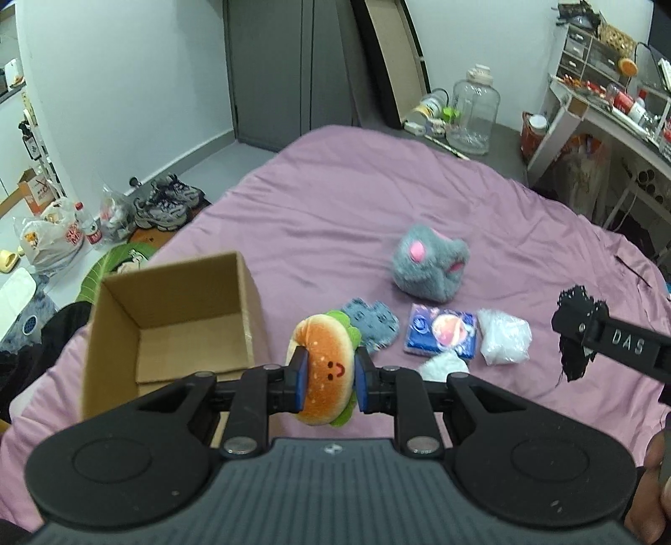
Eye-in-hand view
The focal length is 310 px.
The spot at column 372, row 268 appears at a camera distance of 14.9 inches.
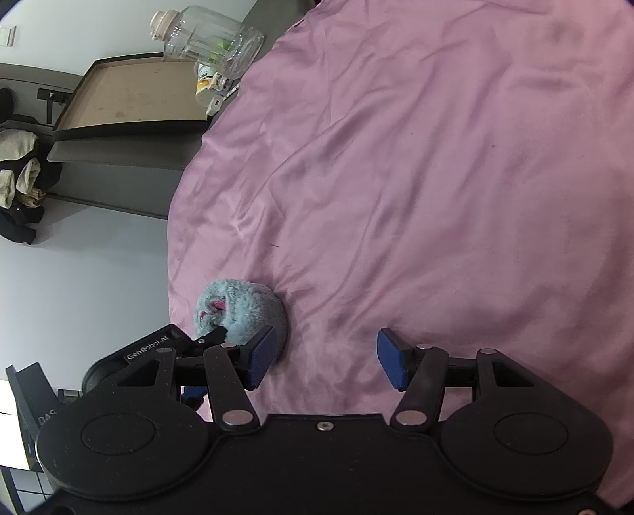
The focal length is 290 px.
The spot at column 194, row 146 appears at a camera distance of 23.2 inches.
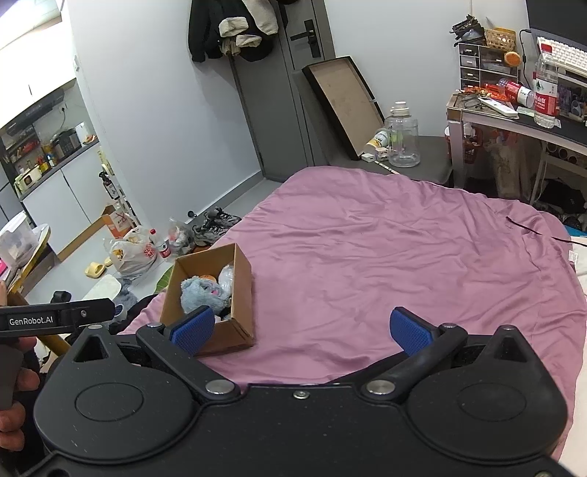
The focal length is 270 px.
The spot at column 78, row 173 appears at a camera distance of 70.6 inches.
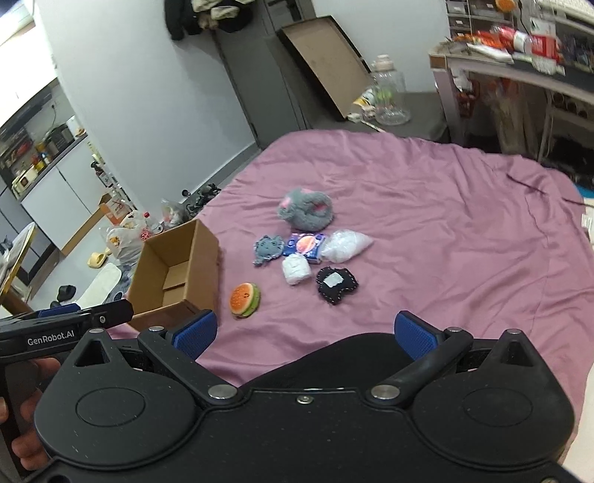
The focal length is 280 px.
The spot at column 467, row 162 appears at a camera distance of 19.8 inches.
